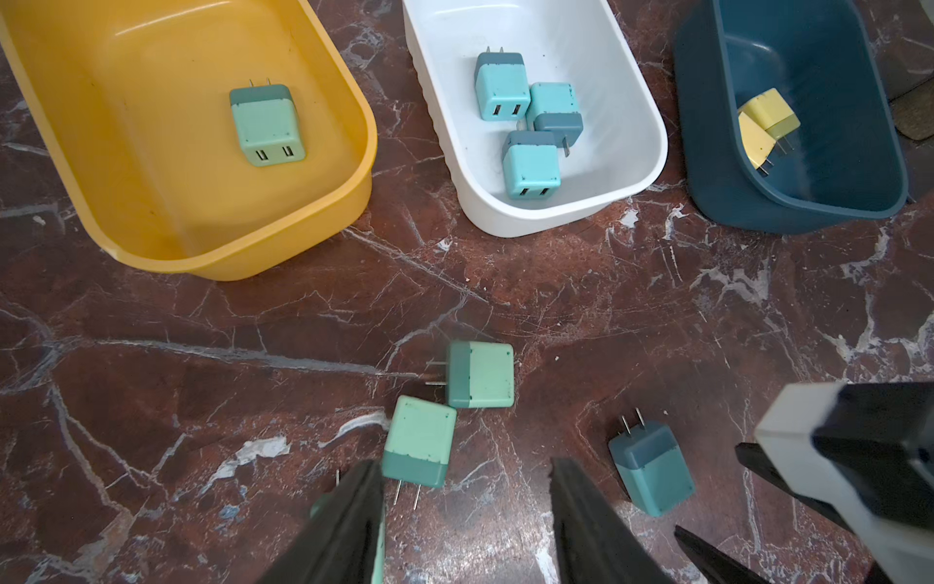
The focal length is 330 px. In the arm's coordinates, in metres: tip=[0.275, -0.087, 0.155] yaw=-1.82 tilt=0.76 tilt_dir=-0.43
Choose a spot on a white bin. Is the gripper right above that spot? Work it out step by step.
White bin: at (555, 217)
Going straight down, the gripper lands at: (434, 428)
Gap right in the picture: about 0.076 m
Gap up in the picture: about 0.127 m
Picture right, in the arm's axes = (cos(yaw), sin(yaw)) = (cos(-1.82), sin(-1.82)) = (-0.247, -0.969)
Picture up, in the arm's axes = (-sin(yaw), cos(yaw)) = (0.969, -0.247)
Move = gap right * picture right + gap up * picture up = 0.076 * (-0.247, -0.969) + 0.127 * (0.969, -0.247) = (0.104, -0.105) m
Goal = tip + move = (0.275, -0.087) + (0.104, -0.105) = (0.379, -0.192) m
Length of the move = sqrt(0.104^2 + (-0.105)^2) = 0.148 m
Lined up (within 0.02 m)? 0.148 >= 0.02, so no
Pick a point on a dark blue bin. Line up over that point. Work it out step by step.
Dark blue bin: at (757, 212)
Going straight down, the gripper lands at: (434, 428)
Gap right in the picture: about 0.264 m
Gap up in the picture: about 0.154 m
Picture right, in the arm's axes = (cos(yaw), sin(yaw)) = (cos(-1.82), sin(-1.82)) = (-0.247, -0.969)
Picture up, in the arm's axes = (-sin(yaw), cos(yaw)) = (0.969, -0.247)
Move = gap right * picture right + gap up * picture up = 0.264 * (-0.247, -0.969) + 0.154 * (0.969, -0.247) = (0.084, -0.294) m
Goal = tip + move = (0.275, -0.087) + (0.084, -0.294) = (0.359, -0.381) m
Length of the move = sqrt(0.084^2 + (-0.294)^2) = 0.306 m
Already lined up (within 0.02 m)? 0.306 >= 0.02, so no
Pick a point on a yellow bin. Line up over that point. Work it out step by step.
Yellow bin: at (283, 254)
Going straight down, the gripper lands at: (434, 428)
Gap right in the picture: about -0.104 m
Gap up in the picture: about 0.106 m
Picture right, in the arm's axes = (cos(yaw), sin(yaw)) = (cos(-1.82), sin(-1.82)) = (-0.247, -0.969)
Picture up, in the arm's axes = (-sin(yaw), cos(yaw)) = (0.969, -0.247)
Move = gap right * picture right + gap up * picture up = -0.104 * (-0.247, -0.969) + 0.106 * (0.969, -0.247) = (0.128, 0.075) m
Goal = tip + move = (0.275, -0.087) + (0.128, 0.075) = (0.403, -0.012) m
Length of the move = sqrt(0.128^2 + 0.075^2) = 0.148 m
Already lined up (within 0.02 m)? 0.148 >= 0.02, so no
